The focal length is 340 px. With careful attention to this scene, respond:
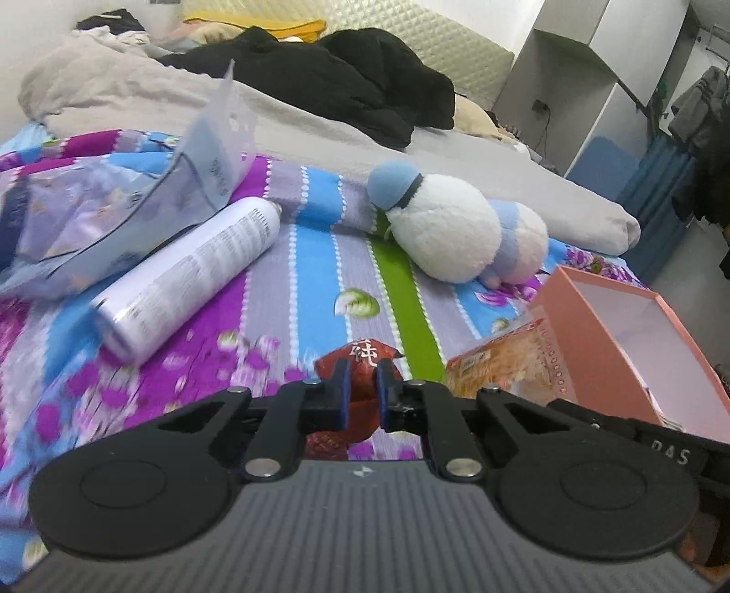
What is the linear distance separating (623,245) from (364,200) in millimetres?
997

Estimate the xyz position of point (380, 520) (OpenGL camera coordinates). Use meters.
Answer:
(0.003, -0.038, -0.047)

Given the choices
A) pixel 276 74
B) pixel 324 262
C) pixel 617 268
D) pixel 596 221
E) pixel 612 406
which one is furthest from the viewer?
pixel 596 221

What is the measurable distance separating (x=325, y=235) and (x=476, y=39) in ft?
5.922

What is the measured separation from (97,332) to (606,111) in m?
2.279

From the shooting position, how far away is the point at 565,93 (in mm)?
1656

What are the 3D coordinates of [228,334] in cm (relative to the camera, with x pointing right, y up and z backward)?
(-10.7, -3.7, -25.3)

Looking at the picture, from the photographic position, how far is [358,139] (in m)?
0.517

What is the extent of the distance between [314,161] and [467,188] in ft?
0.645

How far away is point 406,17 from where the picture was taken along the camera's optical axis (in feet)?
4.326

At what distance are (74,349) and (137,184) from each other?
18.4 centimetres

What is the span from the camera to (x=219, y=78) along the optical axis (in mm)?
445

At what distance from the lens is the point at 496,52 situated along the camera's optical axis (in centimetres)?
151.7

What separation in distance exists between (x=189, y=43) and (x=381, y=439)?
914 millimetres

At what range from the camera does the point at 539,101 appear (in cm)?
178.8

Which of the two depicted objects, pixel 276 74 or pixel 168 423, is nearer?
pixel 168 423

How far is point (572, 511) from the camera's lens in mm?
42

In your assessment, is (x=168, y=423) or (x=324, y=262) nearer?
(x=168, y=423)

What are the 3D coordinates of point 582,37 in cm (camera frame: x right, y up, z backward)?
(112.6, 129.3, -112.3)

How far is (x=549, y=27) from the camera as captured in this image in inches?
51.45

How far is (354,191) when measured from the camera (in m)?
0.413

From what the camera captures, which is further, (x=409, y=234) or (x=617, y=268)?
(x=617, y=268)

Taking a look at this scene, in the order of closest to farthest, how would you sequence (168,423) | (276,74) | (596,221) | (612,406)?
(168,423), (612,406), (276,74), (596,221)
